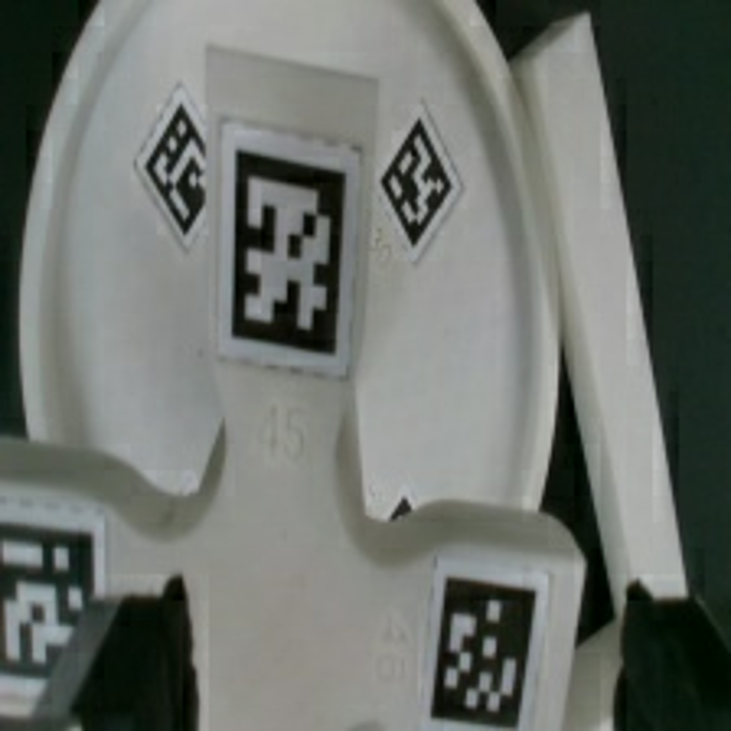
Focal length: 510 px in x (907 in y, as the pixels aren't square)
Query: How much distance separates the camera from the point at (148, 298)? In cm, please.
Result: around 20.3 cm
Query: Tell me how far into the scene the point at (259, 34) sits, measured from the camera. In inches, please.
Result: around 7.4 in
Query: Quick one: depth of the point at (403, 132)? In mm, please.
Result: around 197 mm
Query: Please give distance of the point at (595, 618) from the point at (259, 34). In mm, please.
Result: around 204 mm
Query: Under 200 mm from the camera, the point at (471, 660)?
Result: yes
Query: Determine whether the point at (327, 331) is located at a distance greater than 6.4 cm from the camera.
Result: yes
